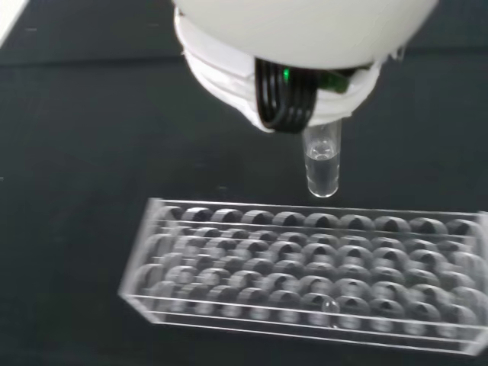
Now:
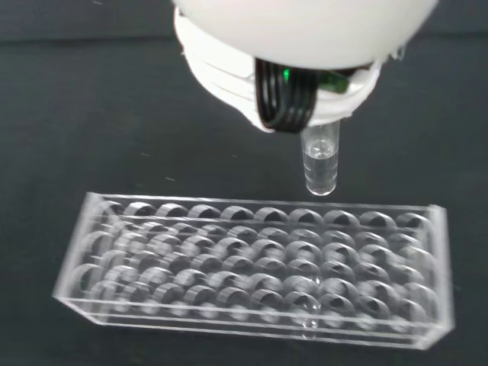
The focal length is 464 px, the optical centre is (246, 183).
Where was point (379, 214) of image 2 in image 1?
[428, 221]
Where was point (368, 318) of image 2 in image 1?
[417, 323]
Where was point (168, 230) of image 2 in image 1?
[222, 235]
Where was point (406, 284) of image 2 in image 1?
[453, 288]
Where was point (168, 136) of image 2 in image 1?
[221, 147]
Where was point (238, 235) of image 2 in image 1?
[288, 240]
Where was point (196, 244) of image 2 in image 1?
[248, 248]
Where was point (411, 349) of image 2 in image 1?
[460, 355]
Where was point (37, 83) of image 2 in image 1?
[102, 99]
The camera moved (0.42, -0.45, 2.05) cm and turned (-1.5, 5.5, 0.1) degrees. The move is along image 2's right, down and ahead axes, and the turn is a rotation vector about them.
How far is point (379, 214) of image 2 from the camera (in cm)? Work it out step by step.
Match in image 1: (428, 221)
Lens distortion: small
Corrected for the turn = (428, 221) rotated by (1.5, -5.5, -0.1) degrees = (378, 208)
Parallax in y = 208 - 214 = -6 px, too small to triangulate
Depth: about 37.6 cm
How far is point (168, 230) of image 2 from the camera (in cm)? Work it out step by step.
Match in image 1: (222, 235)
Lens distortion: small
Corrected for the turn = (222, 235) rotated by (1.5, -5.5, -0.1) degrees = (177, 223)
Parallax in x = 177 - 168 = 9 px, too small to triangulate
Depth: about 39.2 cm
